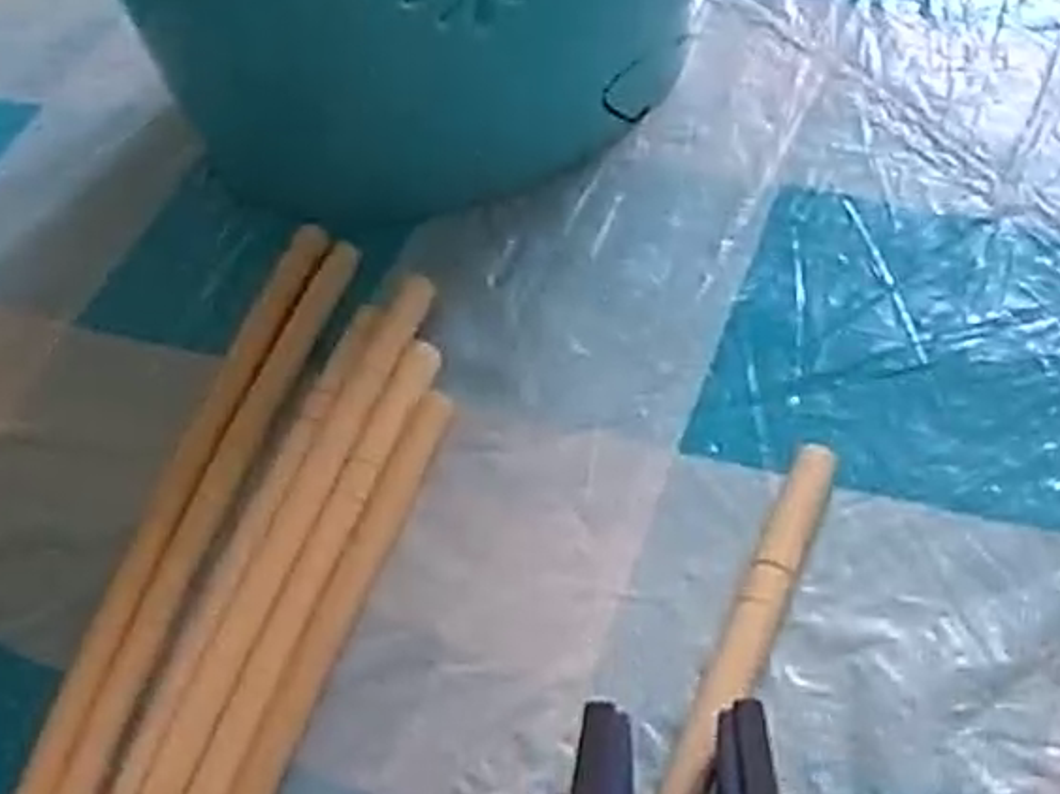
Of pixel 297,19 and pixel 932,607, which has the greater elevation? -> It's pixel 297,19.
